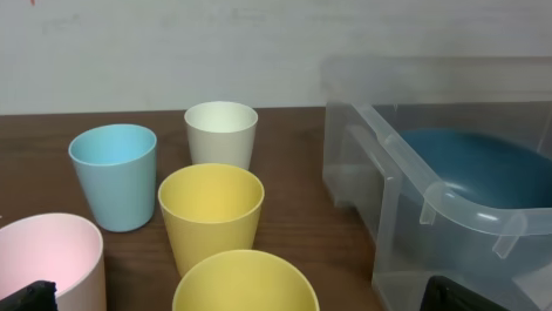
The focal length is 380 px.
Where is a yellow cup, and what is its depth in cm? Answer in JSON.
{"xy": [210, 194], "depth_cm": 31.8}
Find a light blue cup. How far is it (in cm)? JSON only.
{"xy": [114, 150], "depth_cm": 36.4}
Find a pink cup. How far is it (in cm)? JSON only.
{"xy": [46, 247], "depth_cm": 25.8}
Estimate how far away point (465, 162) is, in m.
0.380
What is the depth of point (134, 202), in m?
0.343
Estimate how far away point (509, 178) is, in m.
0.356
